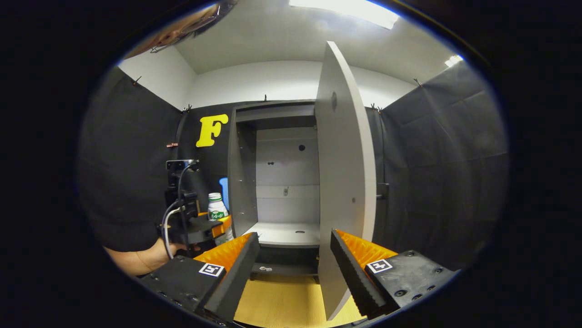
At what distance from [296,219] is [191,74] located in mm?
1943

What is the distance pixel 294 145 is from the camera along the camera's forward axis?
32.33 inches

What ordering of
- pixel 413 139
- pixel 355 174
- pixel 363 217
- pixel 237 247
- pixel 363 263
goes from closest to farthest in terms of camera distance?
pixel 363 263 → pixel 237 247 → pixel 363 217 → pixel 355 174 → pixel 413 139

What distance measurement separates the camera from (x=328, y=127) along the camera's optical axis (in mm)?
315

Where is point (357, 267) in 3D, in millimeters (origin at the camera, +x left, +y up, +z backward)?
(-44, -75, -68)

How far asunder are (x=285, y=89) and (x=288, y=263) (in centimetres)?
147.1

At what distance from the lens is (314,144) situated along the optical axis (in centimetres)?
81.3

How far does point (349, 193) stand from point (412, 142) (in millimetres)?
982

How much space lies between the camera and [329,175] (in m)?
0.33

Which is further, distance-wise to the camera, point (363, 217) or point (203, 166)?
point (203, 166)

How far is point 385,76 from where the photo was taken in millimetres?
1332

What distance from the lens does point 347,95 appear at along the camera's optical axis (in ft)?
0.56

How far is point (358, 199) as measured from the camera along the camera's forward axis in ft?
0.53

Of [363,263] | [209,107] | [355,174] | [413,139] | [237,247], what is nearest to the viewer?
[363,263]

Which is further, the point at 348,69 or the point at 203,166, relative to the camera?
the point at 203,166

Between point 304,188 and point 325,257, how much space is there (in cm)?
47.6

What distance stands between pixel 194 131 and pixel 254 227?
0.96 metres

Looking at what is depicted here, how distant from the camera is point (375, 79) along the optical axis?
1309 millimetres

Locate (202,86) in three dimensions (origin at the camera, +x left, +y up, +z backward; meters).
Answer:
(0.941, 0.963, -1.098)

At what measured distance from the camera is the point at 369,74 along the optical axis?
1.32 metres

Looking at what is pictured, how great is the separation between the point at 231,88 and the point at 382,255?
1555mm

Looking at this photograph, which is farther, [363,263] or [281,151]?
[281,151]

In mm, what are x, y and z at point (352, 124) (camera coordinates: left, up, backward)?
(-79, 63, -171)
